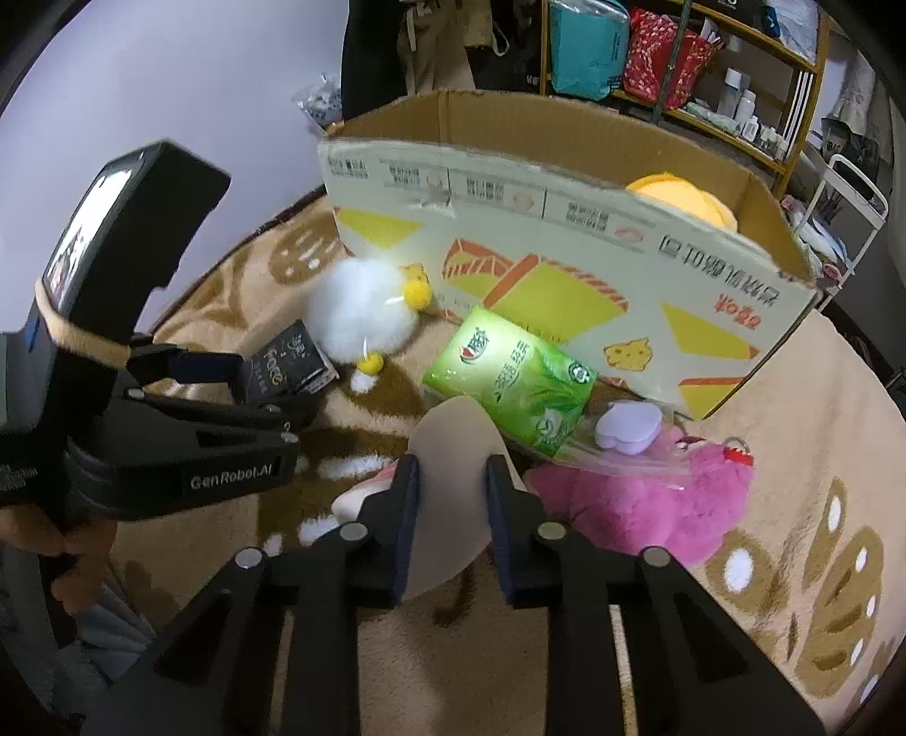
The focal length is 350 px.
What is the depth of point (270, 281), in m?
0.276
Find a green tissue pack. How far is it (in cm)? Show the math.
Position in the image: (509, 379)
Opposite edges: (450, 342), (579, 423)
Span in pixels = √((579 - 450)² + (423 - 342)²) = 152 px
Real span ≈ 7.2 cm
Distance from the camera = focal length · real span / span in pixels = 350 · 7.2 / 152 = 16.6 cm
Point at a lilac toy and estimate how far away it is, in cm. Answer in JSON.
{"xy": [629, 427], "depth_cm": 14.1}
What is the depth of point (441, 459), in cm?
11.8
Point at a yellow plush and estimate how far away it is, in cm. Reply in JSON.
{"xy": [686, 198], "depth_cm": 16.6}
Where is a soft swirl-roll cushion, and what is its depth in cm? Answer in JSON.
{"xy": [453, 453], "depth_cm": 11.9}
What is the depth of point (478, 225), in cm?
14.2
